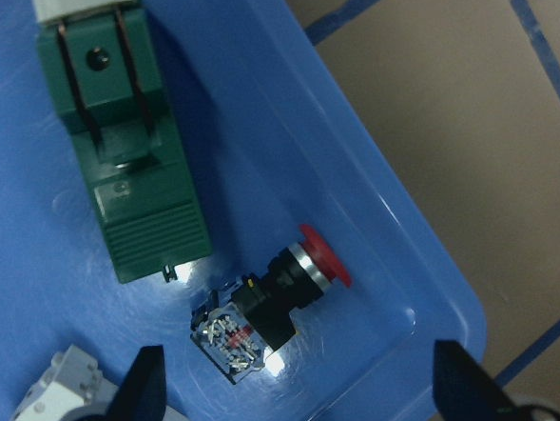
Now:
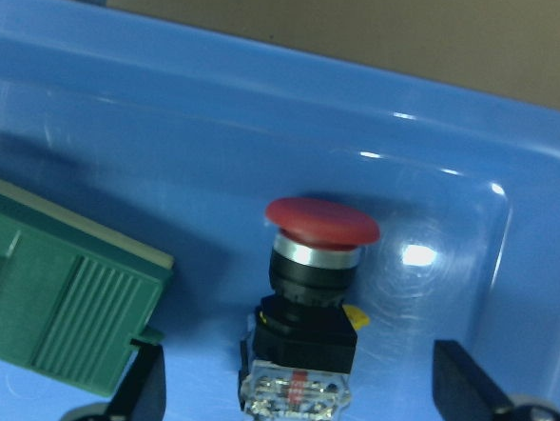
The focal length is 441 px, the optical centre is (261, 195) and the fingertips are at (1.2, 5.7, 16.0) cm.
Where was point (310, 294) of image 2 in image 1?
[290, 289]
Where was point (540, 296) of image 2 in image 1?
[394, 394]
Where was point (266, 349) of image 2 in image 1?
[242, 300]
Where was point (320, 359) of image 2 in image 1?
[266, 331]
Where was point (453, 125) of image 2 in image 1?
[423, 257]
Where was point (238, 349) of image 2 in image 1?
[208, 293]
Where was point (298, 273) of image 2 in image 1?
[296, 271]
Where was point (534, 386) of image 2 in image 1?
out of view
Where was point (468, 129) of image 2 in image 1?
[430, 267]
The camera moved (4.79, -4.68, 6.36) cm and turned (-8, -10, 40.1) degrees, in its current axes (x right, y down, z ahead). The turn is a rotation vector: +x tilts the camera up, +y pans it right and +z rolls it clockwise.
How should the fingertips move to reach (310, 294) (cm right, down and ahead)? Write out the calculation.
In image 1: (290, 289)
Lens distortion: small
Without the rotation = (290, 289) rotated by (8, 10, -40.1) degrees = (397, 165)
Disparity in y = 165 - 294 = -129 px
Pixels from centre = 165 - 195 = -30 px
Depth = (focal length · move down - pixels from centre · move ahead) / disparity = (441 · (-4.68) - (-30) · 6.36) / (-129) = (-2063.88 - (-190.8)) / (-129) = -1873.08 / (-129) = 14.5 cm
Right of the camera = (x - centre x) · depth / focal length = (310 - 261) · 14.5 / 441 = 1.6 cm
Down from the camera = (y - centre y) · depth / focal length = (294 - 195) · 14.5 / 441 = 3.3 cm
Offset = (right, down, depth) - fingertips = (1.6, 3.3, 14.5) - (1.2, 5.7, 16.0) = (0.4, -2.4, -1.5) cm
If I closed now, would that point be between the fingertips? no
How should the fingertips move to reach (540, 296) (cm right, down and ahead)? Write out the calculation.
In image 1: (394, 394)
Lens distortion: small
Without the rotation = (394, 394) rotated by (8, 10, -40.1) degrees = (556, 179)
Disparity in y = 179 - 296 = -117 px
Pixels from centre = 179 - 195 = -16 px
Depth = (focal length · move down - pixels from centre · move ahead) / disparity = (441 · (-4.68) - (-16) · 6.36) / (-117) = (-2063.88 - (-101.76)) / (-117) = -1962.12 / (-117) = 16.8 cm
Right of the camera = (x - centre x) · depth / focal length = (540 - 261) · 16.8 / 441 = 10.6 cm
Down from the camera = (y - centre y) · depth / focal length = (296 - 195) · 16.8 / 441 = 3.8 cm
Offset = (right, down, depth) - fingertips = (10.6, 3.8, 16.8) - (1.2, 5.7, 16.0) = (9.4, -1.9, 0.8) cm
If I closed now, would that point be between the fingertips? no
